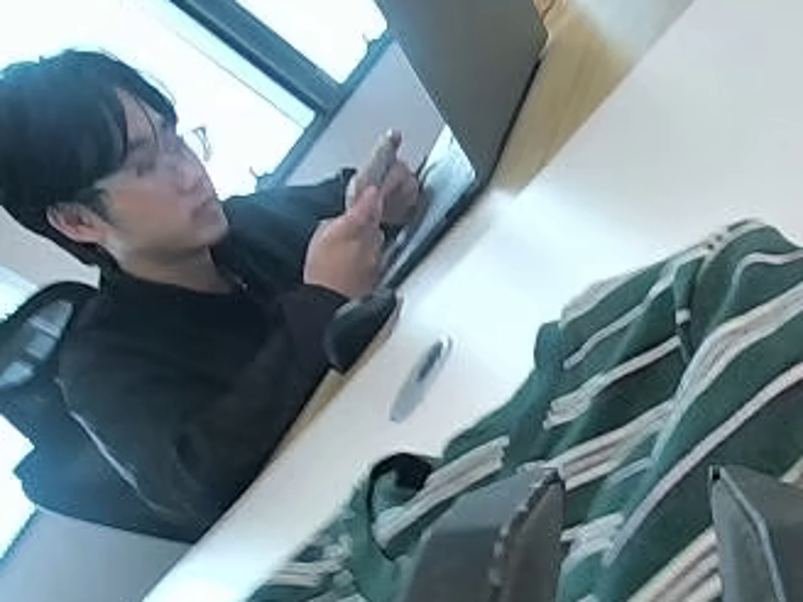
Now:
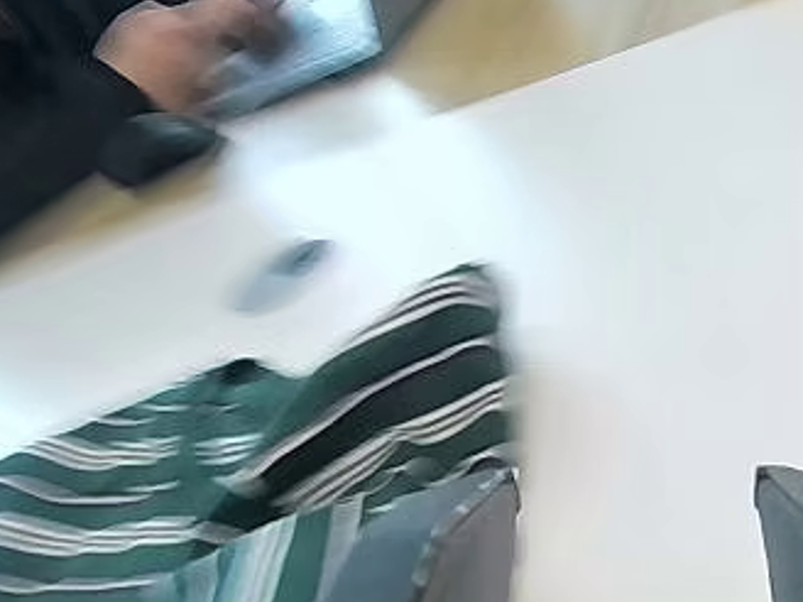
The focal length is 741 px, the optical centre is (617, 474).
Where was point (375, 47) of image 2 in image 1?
[479, 170]
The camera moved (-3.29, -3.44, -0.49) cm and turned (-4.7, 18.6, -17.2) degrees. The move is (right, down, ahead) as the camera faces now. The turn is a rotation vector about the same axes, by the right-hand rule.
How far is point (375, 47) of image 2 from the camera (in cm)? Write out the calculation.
In image 1: (479, 170)
Lens distortion: small
With the camera's turn undone = (479, 170) rotated by (4.7, -18.6, 17.2) degrees = (323, -10)
Parallax in y = -10 - 47 = -57 px
Pixels from centre = -10 - 474 = -484 px
Depth = (focal length * move down - pixels from centre * move ahead) / parallax = (741 * (-3.44) - (-484) * (-0.49)) / (-57) = (-2549.04 - 237.16) / (-57) = -2786.2 / (-57) = 48.9 cm
